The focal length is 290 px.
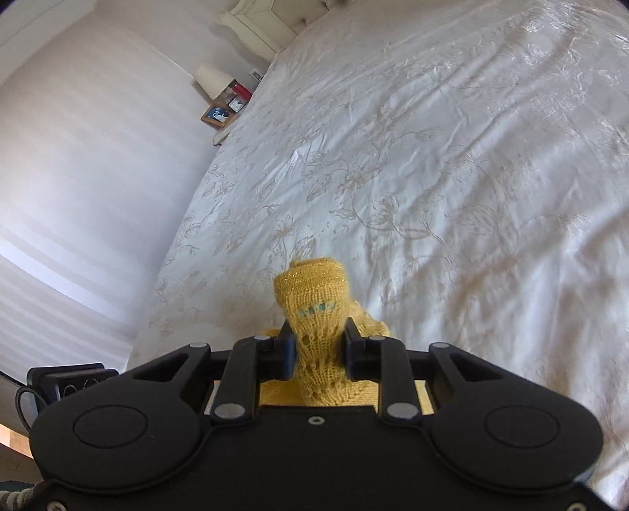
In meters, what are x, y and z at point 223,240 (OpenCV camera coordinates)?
(-0.229, -0.048, 0.678)

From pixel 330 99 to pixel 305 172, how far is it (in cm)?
26.3

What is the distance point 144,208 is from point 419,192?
1487 mm

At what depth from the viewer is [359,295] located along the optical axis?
0.332m

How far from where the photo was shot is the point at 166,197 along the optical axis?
1470 millimetres

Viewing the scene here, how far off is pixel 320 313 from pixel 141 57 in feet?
7.104

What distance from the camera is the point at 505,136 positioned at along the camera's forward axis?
28.0 cm

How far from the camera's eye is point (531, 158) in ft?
0.805

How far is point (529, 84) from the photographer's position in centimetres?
27.7

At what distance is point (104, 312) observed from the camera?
1143mm

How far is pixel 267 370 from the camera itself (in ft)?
0.320

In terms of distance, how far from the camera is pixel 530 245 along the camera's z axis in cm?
21.7

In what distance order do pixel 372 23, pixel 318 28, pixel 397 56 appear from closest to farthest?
pixel 397 56, pixel 372 23, pixel 318 28

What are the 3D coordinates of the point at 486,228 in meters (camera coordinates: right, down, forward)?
(0.167, -0.032, 0.257)

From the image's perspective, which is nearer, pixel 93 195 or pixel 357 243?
pixel 357 243

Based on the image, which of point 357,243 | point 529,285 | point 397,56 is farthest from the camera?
point 397,56

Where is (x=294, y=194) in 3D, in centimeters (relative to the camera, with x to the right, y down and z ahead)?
(-4.5, -12.2, 53.5)

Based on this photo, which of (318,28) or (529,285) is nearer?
(529,285)

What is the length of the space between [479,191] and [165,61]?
214.7 centimetres

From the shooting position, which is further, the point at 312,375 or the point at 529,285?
the point at 529,285

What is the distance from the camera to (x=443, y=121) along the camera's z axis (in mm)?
362

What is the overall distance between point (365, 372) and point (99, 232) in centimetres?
154.2

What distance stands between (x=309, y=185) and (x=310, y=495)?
1.675ft
